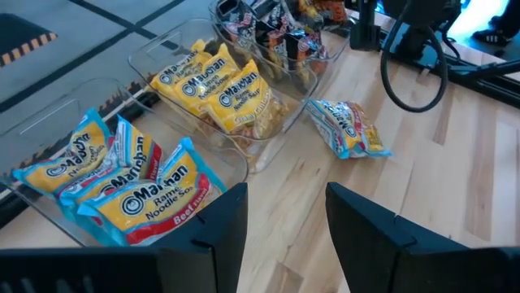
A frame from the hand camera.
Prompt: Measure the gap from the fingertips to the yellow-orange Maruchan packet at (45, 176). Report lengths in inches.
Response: 12.9 in.

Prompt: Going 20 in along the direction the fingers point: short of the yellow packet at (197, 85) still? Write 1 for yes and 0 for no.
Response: 0

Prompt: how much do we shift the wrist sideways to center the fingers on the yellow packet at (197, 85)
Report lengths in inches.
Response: 4.4 in left.

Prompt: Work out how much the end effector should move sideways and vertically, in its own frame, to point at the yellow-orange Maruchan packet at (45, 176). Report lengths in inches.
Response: 10.4 in left; 3.1 in down.

